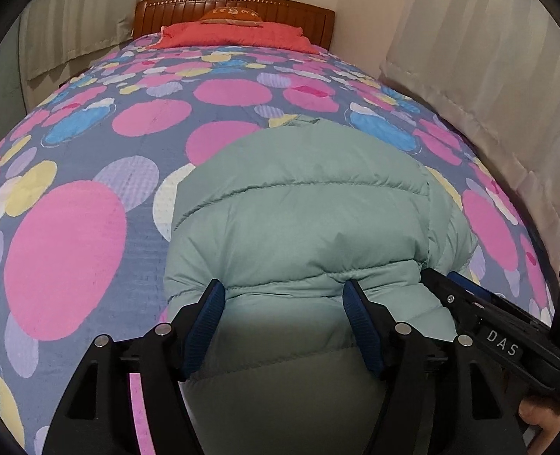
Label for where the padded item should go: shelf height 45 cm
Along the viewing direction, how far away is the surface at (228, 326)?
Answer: Roughly 9.7 centimetres from the viewpoint.
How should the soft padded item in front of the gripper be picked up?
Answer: Pinch a fold gently and lift slowly.
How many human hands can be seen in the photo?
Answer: One human hand is partly visible.
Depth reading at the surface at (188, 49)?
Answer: That's 76.1 centimetres.
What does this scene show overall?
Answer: A pale green padded item with stitched seams lies on a bed with a polka-dot cover. A red item with something orange on it sits near the wooden headboard, and black gripper jaws reach in from the bottom of the view.
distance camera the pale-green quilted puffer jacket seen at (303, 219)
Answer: Estimated at 10.6 centimetres.
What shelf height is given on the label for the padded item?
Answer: 45 cm
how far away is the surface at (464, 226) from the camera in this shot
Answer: I'd estimate 15.1 centimetres.
